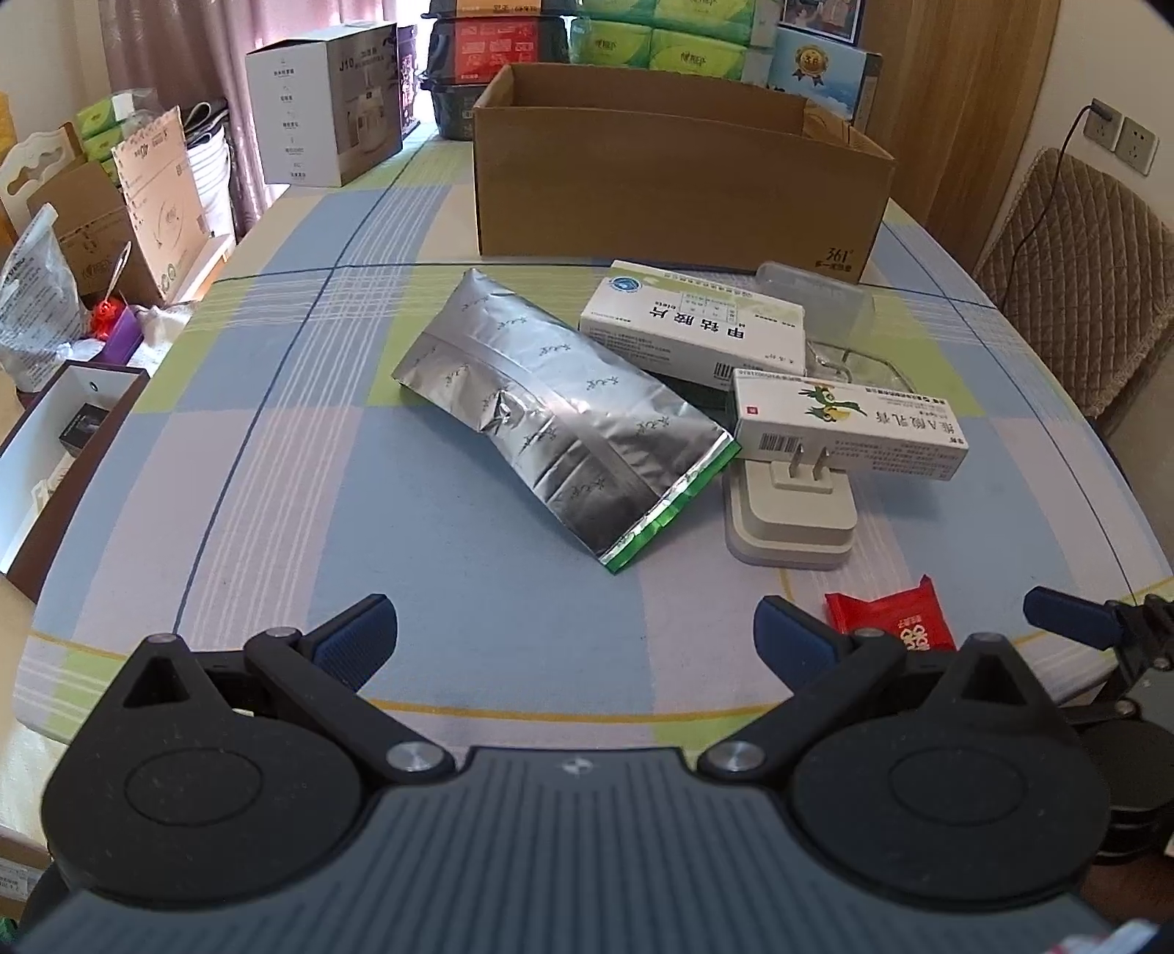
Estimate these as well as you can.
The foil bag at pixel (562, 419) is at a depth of 24 centimetres.
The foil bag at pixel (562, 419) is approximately 7 centimetres in width.
